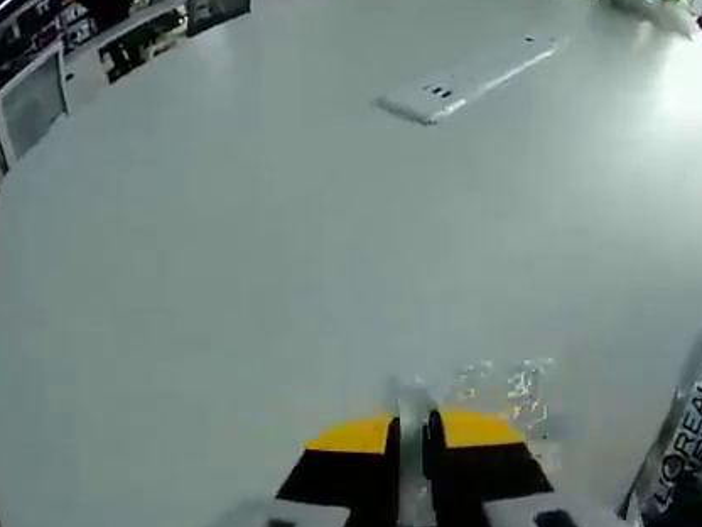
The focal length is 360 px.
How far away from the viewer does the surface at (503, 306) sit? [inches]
about 5.5 in
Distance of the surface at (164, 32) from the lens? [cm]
about 209.8 cm
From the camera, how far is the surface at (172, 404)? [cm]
about 13.8 cm
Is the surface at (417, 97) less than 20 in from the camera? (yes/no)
yes
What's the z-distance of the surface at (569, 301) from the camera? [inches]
about 5.3 in
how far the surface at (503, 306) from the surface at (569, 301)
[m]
about 0.031 m
